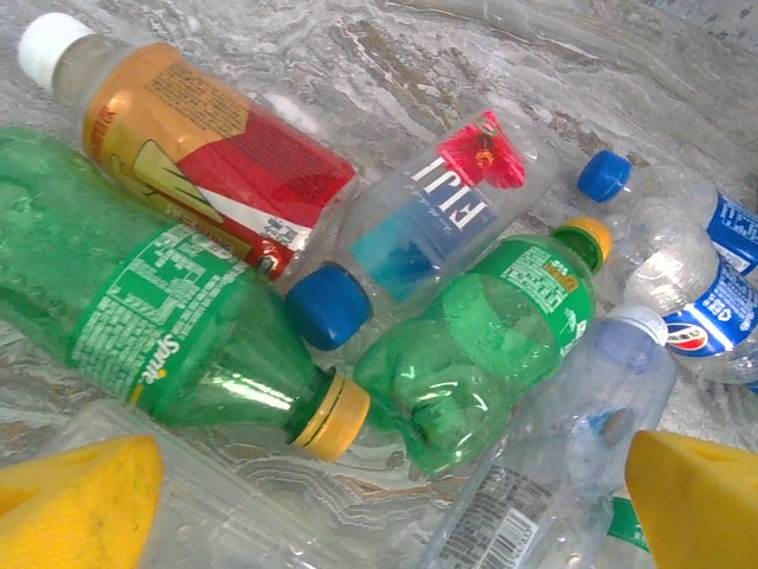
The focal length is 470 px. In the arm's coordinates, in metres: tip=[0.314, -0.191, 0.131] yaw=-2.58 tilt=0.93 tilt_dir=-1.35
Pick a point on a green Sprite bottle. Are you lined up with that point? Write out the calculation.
Green Sprite bottle: pixel (142, 320)
Going straight down, the gripper lands at: (278, 474)
Offset right in the image ≈ -0.055 m
Offset up in the image ≈ 0.039 m
Image right, in the arm's axes = (cos(yaw), sin(yaw)) = (cos(-2.58), sin(-2.58)) = (-0.846, -0.533)
Image up, in the arm's axes = (-sin(yaw), cos(yaw)) = (0.533, -0.846)
Move = offset right × image right + offset up × image up = -0.055 × (-0.846, -0.533) + 0.039 × (0.533, -0.846) = (0.067, -0.004) m
New position = tip + move = (0.314, -0.191) + (0.067, -0.004) = (0.381, -0.195) m
Distance to move = √(0.067² + (-0.004)²) = 0.067 m
Lined up (within 0.02 m)? 0.067 ≥ 0.02, so no
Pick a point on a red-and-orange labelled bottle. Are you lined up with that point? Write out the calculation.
Red-and-orange labelled bottle: pixel (201, 154)
Going straight down, the gripper lands at: (278, 474)
Offset right in the image ≈ -0.047 m
Offset up in the image ≈ 0.103 m
Image right, in the arm's axes = (cos(yaw), sin(yaw)) = (cos(-2.58), sin(-2.58)) = (-0.846, -0.533)
Image up, in the arm's axes = (-sin(yaw), cos(yaw)) = (0.533, -0.846)
Move = offset right × image right + offset up × image up = -0.047 × (-0.846, -0.533) + 0.103 × (0.533, -0.846) = (0.095, -0.062) m
New position = tip + move = (0.314, -0.191) + (0.095, -0.062) = (0.409, -0.253) m
Distance to move = √(0.095² + (-0.062)²) = 0.113 m
Lined up (within 0.02 m)? 0.113 ≥ 0.02, so no
